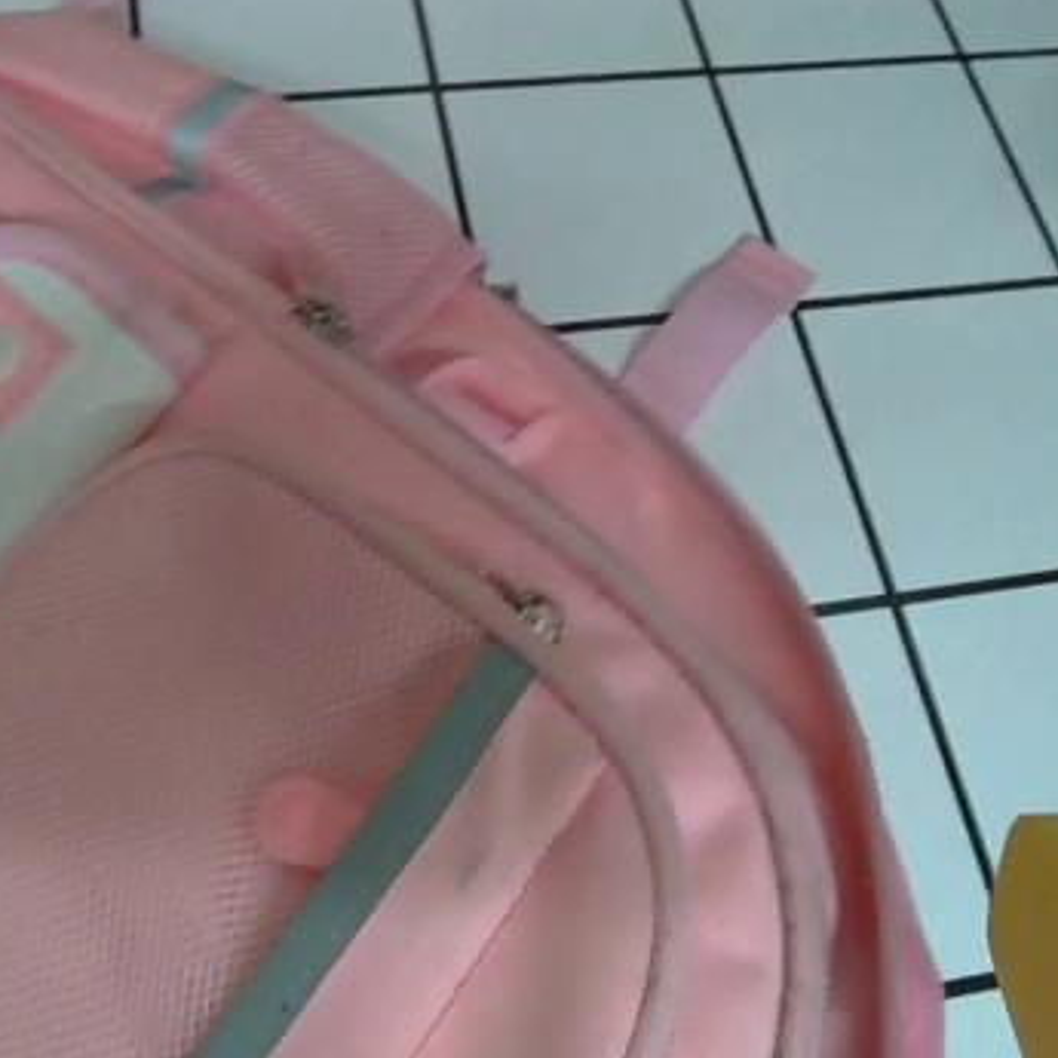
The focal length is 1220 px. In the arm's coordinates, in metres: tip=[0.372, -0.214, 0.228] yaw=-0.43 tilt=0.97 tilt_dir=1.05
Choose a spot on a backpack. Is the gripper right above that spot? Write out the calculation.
Backpack: at (7, 440)
Where the gripper would land: (364, 998)
Error right in the image ~ -0.085 m
Error up in the image ~ 0.118 m
Image right, in the arm's axes = (cos(yaw), sin(yaw)) = (cos(-0.43), sin(-0.43)) = (0.909, -0.417)
Image up, in the arm's axes = (-sin(yaw), cos(yaw)) = (0.417, 0.909)
Move = error right * image right + error up * image up = -0.085 * (0.909, -0.417) + 0.118 * (0.417, 0.909) = (-0.028, 0.143) m
Goal = tip + move = (0.372, -0.214) + (-0.028, 0.143) = (0.344, -0.071) m
Distance to move = sqrt((-0.028)**2 + 0.143**2) = 0.146 m
Lined up (within 0.02 m)? 0.146 >= 0.02, so no
